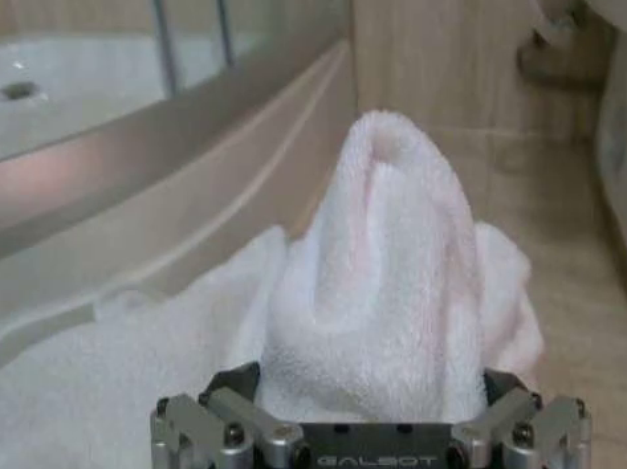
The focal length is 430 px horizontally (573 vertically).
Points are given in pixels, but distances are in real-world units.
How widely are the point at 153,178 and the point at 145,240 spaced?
47 millimetres

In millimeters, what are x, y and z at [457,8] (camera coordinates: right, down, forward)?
(245, -286, 709)

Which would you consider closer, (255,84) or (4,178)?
(4,178)

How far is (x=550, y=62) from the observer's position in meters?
0.687

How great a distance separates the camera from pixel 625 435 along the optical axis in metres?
0.323

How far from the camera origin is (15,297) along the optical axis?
1.238 ft

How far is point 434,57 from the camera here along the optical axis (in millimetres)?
750

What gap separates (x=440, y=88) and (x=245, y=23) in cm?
39.1

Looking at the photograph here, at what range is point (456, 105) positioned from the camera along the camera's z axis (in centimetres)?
76.1

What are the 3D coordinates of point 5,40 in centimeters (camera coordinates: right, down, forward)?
(-68.4, -32.5, 100.0)

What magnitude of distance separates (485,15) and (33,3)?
0.975m

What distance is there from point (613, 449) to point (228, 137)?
1.422ft

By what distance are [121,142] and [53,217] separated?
77 mm

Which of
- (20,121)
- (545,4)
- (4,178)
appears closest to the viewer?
(4,178)

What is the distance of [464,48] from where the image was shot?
2.379 feet

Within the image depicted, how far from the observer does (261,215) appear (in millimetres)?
563

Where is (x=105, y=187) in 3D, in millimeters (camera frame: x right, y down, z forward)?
(-193, -33, 413)

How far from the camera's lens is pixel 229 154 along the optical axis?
0.506 metres

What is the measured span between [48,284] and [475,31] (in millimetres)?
666

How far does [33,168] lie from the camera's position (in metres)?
0.383

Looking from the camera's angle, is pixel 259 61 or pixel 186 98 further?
pixel 259 61

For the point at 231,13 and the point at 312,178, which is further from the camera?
the point at 312,178

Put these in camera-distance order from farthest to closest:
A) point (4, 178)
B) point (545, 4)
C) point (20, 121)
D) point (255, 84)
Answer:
point (20, 121), point (545, 4), point (255, 84), point (4, 178)
